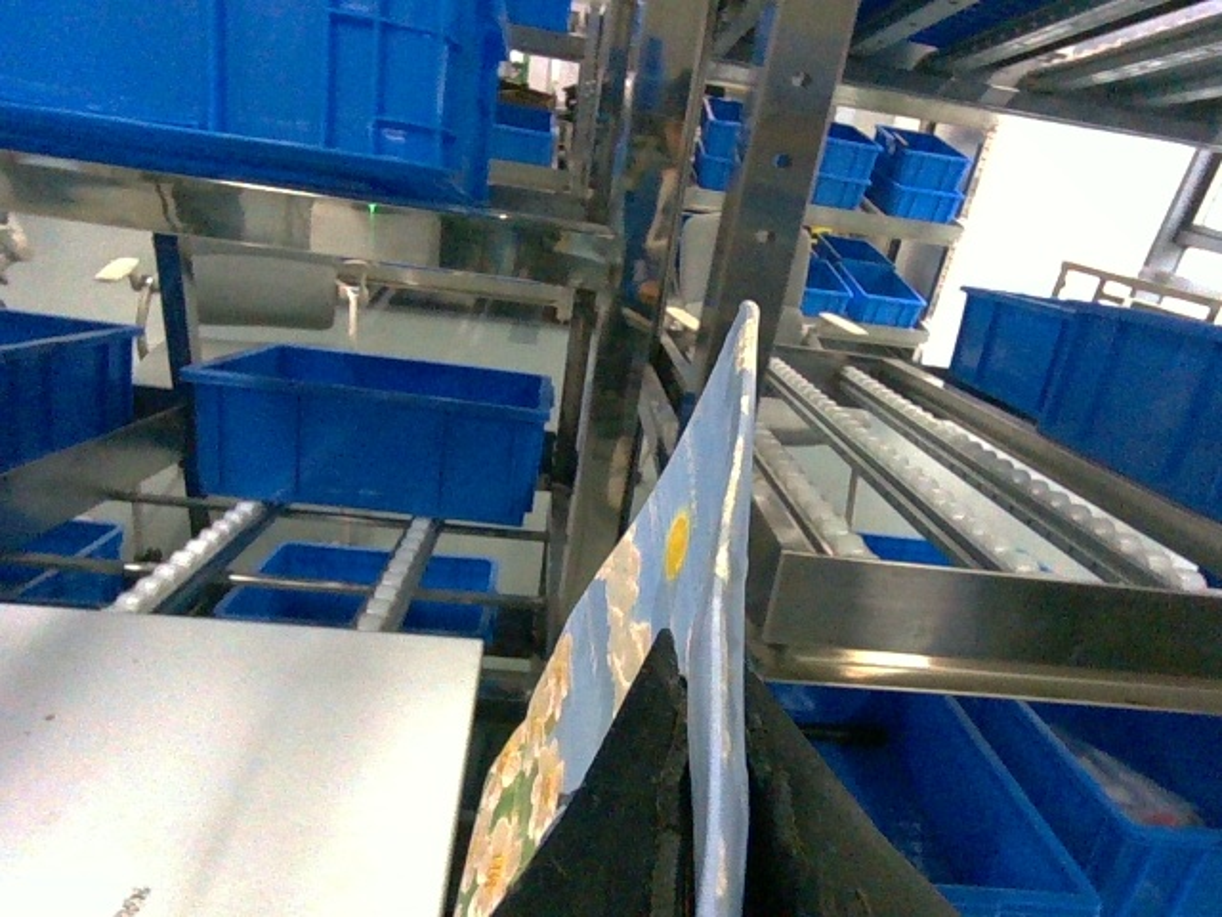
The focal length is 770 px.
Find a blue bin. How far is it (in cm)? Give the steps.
Pixel: (302, 425)
Edge pixels: (197, 415), (541, 450)
Size in the image = √((541 − 197)² + (450 − 415)²) = 346 px
Physical size ≈ 44.0 cm
Distance = focal length × physical size / size in the image = 770 × 44.0 / 346 = 97.9 cm
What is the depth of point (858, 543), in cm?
61.8
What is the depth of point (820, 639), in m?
0.529
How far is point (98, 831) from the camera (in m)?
0.450
